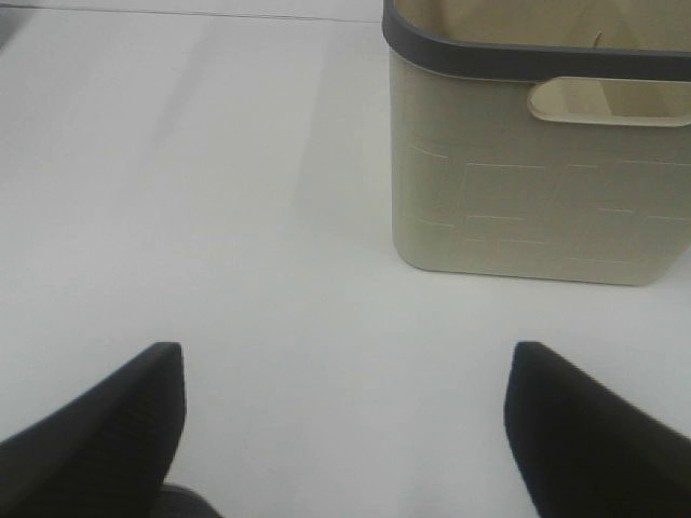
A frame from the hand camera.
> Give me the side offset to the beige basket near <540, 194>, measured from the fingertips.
5.0 in right to line up with the beige basket near <540, 194>.
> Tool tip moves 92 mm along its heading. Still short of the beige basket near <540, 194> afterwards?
yes
